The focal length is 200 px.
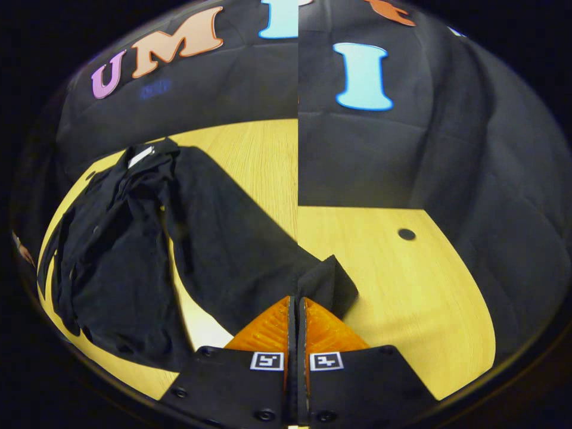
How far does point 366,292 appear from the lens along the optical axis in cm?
31.1

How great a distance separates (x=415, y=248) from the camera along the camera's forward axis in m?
0.395

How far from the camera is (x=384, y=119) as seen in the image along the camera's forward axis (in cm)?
49.5

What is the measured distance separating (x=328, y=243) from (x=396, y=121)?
0.489 m

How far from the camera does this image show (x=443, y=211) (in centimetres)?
63.3

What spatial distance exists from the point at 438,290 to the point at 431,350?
15.1 centimetres

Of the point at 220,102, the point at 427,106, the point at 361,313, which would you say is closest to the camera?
the point at 361,313

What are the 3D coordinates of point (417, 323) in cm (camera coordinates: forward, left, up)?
(23.0, -22.8, -20.6)

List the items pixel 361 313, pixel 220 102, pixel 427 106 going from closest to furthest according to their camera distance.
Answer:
pixel 361 313, pixel 427 106, pixel 220 102

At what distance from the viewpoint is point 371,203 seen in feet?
2.173

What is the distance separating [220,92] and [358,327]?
2.745 ft

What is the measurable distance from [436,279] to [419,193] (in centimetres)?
42.9

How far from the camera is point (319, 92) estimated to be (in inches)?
18.89

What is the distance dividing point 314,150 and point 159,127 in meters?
0.580

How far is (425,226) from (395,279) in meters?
0.261

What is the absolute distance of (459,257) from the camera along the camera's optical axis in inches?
13.48

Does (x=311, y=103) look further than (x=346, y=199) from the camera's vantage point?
No

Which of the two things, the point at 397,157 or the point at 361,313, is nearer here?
the point at 361,313

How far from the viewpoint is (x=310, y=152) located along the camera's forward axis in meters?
0.589

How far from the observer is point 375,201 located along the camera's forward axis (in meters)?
0.654

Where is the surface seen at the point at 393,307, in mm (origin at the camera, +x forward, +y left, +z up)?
(272, -190, -180)

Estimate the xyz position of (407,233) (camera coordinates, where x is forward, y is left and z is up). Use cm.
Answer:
(45.1, -32.3, -4.9)
